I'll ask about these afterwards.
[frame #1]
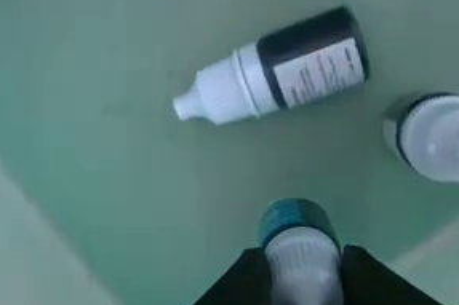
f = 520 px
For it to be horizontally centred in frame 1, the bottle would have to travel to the left.
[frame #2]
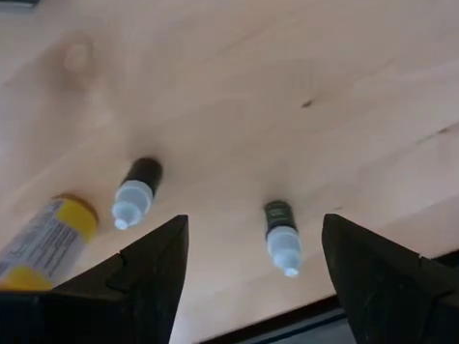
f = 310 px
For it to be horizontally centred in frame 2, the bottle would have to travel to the right.
